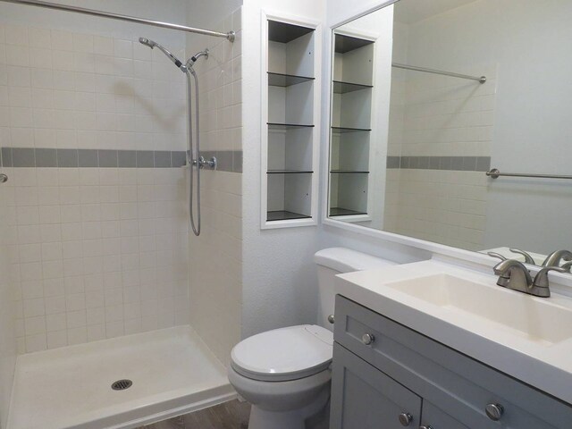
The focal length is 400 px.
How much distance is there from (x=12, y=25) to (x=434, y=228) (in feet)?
8.32

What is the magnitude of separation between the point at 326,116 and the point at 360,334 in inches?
50.1

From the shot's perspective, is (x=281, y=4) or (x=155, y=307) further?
(x=155, y=307)

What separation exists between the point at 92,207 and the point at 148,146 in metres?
0.54

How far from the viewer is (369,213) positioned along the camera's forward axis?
2049 millimetres

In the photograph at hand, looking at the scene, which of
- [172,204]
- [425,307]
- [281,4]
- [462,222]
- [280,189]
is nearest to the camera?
[425,307]

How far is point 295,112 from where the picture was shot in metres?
2.30

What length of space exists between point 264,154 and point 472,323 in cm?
132

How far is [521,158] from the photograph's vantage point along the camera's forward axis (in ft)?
4.63

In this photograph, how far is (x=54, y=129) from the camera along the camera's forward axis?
247 cm

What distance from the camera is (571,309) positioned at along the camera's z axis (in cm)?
113

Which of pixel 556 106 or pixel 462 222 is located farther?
pixel 462 222

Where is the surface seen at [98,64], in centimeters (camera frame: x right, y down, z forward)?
(-117, -94, 253)

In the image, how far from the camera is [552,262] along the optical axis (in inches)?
50.1

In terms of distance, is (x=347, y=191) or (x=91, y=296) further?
(x=91, y=296)

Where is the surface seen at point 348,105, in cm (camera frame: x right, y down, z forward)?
(33, -58, 216)

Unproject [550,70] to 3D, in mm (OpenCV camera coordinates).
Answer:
(857, -467, 1310)

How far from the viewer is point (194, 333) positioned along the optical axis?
290 cm

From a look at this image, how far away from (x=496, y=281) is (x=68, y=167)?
243cm

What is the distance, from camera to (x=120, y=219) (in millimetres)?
2711

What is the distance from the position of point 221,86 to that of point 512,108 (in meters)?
1.42

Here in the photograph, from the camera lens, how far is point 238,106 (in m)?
2.02

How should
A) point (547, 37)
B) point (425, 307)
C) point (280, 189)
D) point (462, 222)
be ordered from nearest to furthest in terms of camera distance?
1. point (425, 307)
2. point (547, 37)
3. point (462, 222)
4. point (280, 189)
